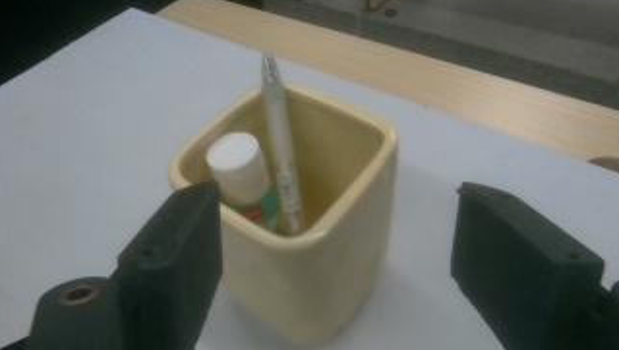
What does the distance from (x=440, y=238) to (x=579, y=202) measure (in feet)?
0.332

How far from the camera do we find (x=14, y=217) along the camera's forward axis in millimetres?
317

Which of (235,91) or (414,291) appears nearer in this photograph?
(414,291)

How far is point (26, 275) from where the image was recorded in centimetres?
28.2

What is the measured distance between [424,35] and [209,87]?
1473 mm

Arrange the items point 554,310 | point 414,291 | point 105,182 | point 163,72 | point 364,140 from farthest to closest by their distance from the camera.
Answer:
point 163,72 → point 105,182 → point 414,291 → point 364,140 → point 554,310

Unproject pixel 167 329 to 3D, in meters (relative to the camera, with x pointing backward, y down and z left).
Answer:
(-0.067, 0.025, 0.023)

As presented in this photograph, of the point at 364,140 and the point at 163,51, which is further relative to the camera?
the point at 163,51

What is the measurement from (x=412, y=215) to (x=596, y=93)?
1.442 meters

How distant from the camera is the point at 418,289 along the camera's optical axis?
25.6cm

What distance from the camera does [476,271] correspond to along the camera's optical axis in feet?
0.296

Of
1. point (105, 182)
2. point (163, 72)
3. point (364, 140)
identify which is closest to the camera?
point (364, 140)

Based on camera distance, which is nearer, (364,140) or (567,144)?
(364,140)

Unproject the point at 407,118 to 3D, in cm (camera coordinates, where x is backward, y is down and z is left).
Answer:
(-35.7, -4.7, -8.2)

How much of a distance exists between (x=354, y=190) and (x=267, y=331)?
124 millimetres

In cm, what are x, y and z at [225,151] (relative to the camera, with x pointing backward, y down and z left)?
(-19.7, -1.1, 3.9)

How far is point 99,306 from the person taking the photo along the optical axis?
0.061 meters

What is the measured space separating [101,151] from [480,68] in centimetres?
145.6

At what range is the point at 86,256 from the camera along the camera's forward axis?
0.949 feet

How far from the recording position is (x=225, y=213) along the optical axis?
0.540ft

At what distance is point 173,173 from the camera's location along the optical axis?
180mm

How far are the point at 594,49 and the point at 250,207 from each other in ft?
5.838

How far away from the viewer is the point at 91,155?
1.170ft
